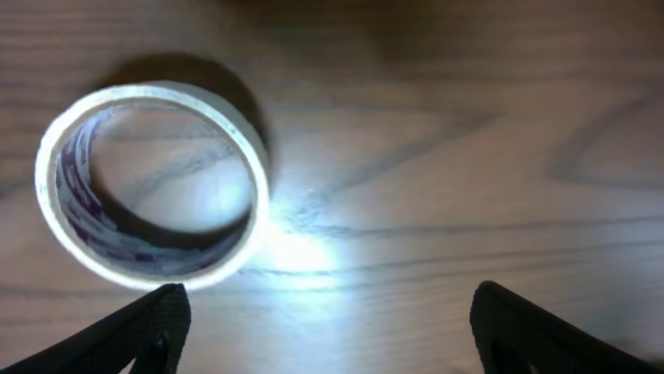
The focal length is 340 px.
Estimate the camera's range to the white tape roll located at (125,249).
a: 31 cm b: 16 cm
b

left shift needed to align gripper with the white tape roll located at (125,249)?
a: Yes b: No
a

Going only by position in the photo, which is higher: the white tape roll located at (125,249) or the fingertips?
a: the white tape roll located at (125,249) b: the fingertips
a

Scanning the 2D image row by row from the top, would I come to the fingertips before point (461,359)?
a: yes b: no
a

